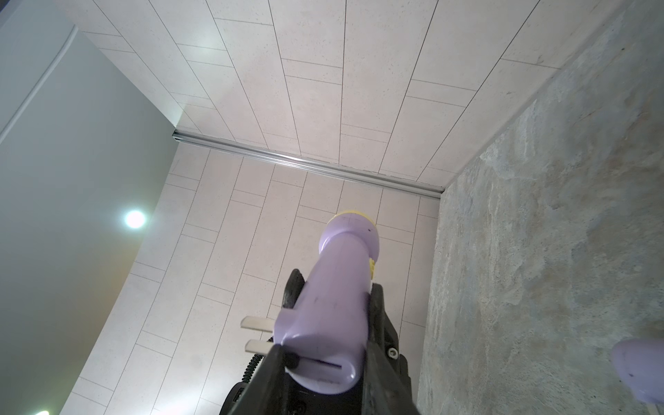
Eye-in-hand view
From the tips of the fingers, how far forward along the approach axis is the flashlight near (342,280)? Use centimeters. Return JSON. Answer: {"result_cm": 3}
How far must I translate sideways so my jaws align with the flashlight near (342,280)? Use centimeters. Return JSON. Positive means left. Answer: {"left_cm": -1}
